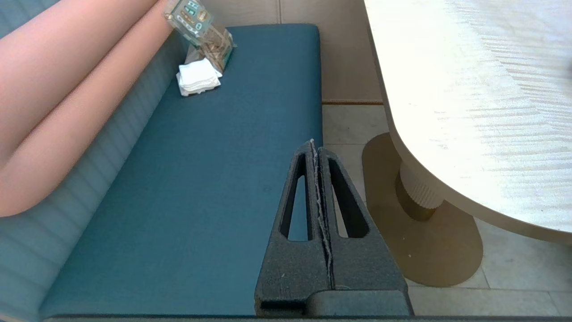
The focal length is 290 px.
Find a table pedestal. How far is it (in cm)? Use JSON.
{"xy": [430, 231], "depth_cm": 115.7}
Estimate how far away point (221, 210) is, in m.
0.70
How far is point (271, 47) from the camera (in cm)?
125.1
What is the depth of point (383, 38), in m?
0.56
